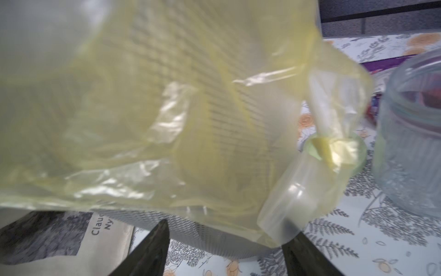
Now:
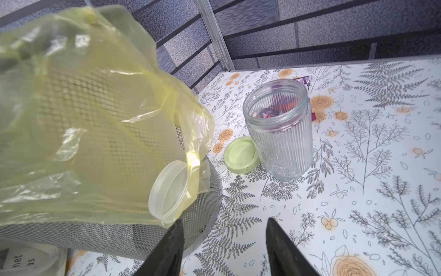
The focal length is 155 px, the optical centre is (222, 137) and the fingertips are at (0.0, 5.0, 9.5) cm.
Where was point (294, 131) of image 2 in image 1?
out of view
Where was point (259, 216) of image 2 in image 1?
[354, 248]
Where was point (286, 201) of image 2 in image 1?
[411, 246]
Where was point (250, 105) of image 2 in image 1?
[399, 81]
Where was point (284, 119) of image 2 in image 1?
out of view
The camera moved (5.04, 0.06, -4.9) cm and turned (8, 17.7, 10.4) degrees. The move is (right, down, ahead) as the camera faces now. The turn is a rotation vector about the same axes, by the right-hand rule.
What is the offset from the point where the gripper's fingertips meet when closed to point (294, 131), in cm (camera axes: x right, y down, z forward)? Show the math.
In image 1: out of view, so can't triangulate
Depth by eye ≈ 17.7 cm
Right of the camera = (x - centre x) * depth / focal length = (294 - 222) * 17.7 / 155 = 8.2 cm
Down from the camera = (y - centre y) * depth / focal length = (131 - 137) * 17.7 / 155 = -0.7 cm
Offset = (right, down, depth) - fingertips = (8.2, -0.7, 17.7) - (0.0, 5.0, 9.5) = (8.2, -5.7, 8.2) cm
If I closed now, would that point be between the fingertips? no
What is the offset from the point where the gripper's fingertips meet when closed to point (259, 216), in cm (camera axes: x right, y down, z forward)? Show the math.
In image 1: (354, 248)
Lens distortion: small
With the camera's turn undone = (354, 248) rotated by (-8, -17.7, -10.4) degrees = (311, 237)
Disparity in x = 311 - 259 = 52 px
Pixels from centre = 311 - 222 = 89 px
Depth = (focal length * move right - pixels from centre * move ahead) / disparity = (155 * 5.04 - 89 * (-4.9)) / 52 = (781.2 - (-436.1)) / 52 = 1217.3 / 52 = 23.4 cm
Right of the camera ≈ 5.5 cm
Down from the camera ≈ 11.2 cm
Offset = (right, down, depth) - fingertips = (5.5, 11.2, 23.4) - (0.0, 5.0, 9.5) = (5.5, 6.2, 13.9) cm
If I closed now, would that point be between the fingertips? no
